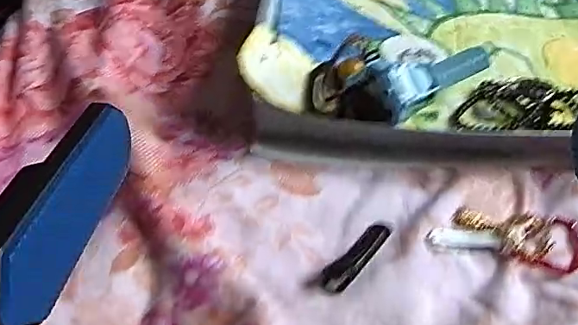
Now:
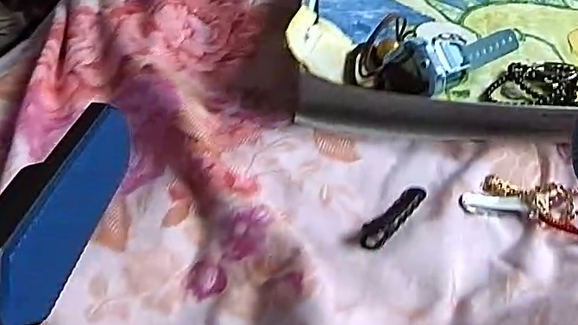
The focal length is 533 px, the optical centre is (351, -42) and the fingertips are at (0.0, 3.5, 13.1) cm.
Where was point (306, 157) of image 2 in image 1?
[263, 191]
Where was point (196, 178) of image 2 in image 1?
[144, 218]
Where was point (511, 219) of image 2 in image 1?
[482, 255]
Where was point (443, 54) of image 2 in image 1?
[409, 79]
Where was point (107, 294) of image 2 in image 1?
out of view
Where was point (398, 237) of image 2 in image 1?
[362, 279]
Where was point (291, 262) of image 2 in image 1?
[245, 314]
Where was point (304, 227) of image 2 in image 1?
[261, 270]
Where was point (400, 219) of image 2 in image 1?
[364, 259]
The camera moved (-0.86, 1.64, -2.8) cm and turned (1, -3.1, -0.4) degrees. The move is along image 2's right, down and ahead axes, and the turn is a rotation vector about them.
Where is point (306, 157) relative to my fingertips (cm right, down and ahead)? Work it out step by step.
In image 1: (263, 191)
Lens distortion: too large to triangulate
Depth ≈ 30.5 cm
Right of the camera ≈ -2.7 cm
Down from the camera ≈ 12.0 cm
From the fingertips = (right, down, depth) − fingertips = (-2.7, 12.0, 30.5) − (0.0, 3.5, 13.1) = (-2.7, 8.5, 17.4) cm
Would the fingertips close on that exact spot? no
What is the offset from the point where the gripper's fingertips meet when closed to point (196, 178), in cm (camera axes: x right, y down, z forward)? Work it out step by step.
In image 1: (144, 218)
Lens distortion: too large to triangulate
Depth ≈ 26.3 cm
Right of the camera ≈ -8.4 cm
Down from the camera ≈ 11.9 cm
From the fingertips = (right, down, depth) − fingertips = (-8.4, 11.9, 26.3) − (0.0, 3.5, 13.1) = (-8.4, 8.4, 13.2) cm
Would the fingertips close on that exact spot? no
